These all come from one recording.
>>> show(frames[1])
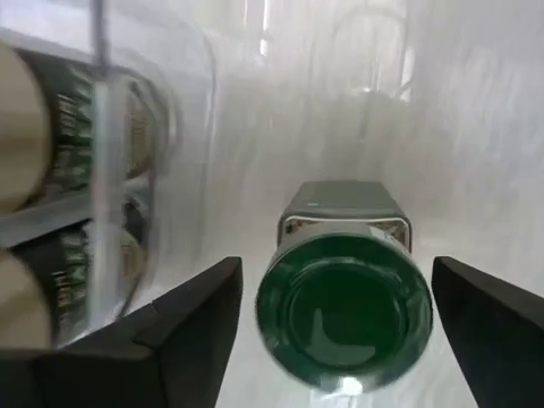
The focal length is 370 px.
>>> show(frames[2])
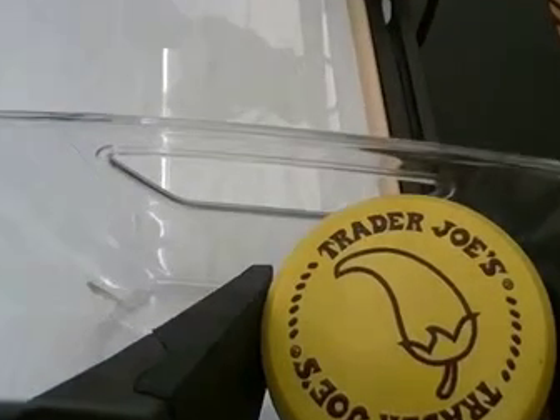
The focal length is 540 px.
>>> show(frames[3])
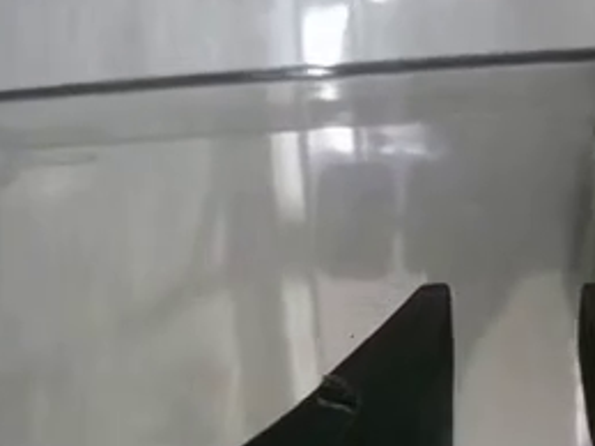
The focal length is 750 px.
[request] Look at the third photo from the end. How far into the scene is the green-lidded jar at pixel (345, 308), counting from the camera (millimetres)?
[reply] Approximately 89 mm.
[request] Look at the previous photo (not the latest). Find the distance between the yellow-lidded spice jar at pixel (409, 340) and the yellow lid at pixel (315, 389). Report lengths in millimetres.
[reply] Approximately 16 mm.
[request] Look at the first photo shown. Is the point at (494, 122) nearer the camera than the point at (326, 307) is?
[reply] No.
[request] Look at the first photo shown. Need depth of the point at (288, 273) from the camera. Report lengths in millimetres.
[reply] Approximately 90 mm.
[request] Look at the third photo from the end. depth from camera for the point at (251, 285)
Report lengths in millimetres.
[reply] Approximately 211 mm.
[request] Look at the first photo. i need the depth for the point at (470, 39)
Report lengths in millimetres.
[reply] Approximately 164 mm.
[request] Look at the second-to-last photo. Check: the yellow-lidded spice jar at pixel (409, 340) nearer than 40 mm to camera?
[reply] No.
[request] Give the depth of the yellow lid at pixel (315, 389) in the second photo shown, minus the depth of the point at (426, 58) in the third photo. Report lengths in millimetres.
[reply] -129 mm.
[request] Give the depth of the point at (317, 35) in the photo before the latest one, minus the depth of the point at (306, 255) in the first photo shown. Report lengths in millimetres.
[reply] 155 mm.
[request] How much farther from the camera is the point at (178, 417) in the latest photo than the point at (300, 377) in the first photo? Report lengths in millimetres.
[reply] 147 mm.
